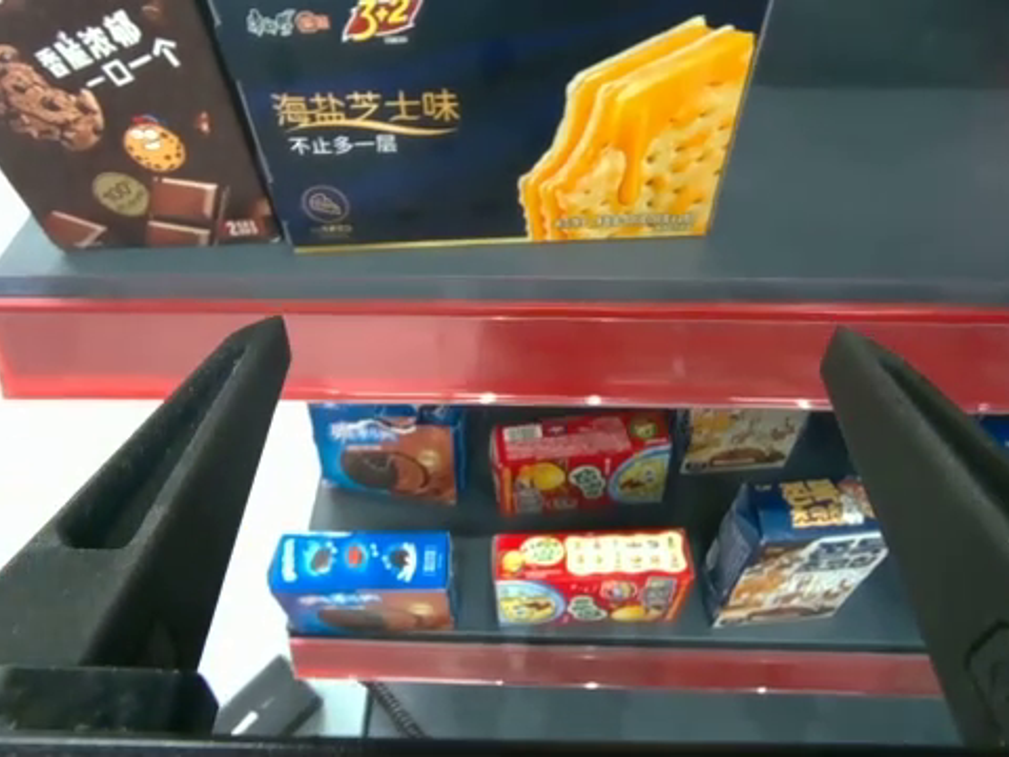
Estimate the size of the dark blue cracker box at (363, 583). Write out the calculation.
True size ≈ 13.4 cm
Edges: (270, 583), (450, 583)
Size in pixels = 450 − 270 = 180 px
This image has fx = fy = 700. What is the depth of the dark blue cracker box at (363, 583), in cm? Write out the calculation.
Depth = focal length × true size ÷ size in pixels = 700 × 13.4 ÷ 180 = 52.1 cm
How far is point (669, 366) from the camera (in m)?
0.259
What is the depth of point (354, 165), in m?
0.237
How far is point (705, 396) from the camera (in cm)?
26.4
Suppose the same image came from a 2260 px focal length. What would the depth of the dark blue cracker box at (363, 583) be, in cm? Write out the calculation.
Depth = focal length × true size ÷ size in pixels = 2260 × 13.4 ÷ 180 = 168.2 cm
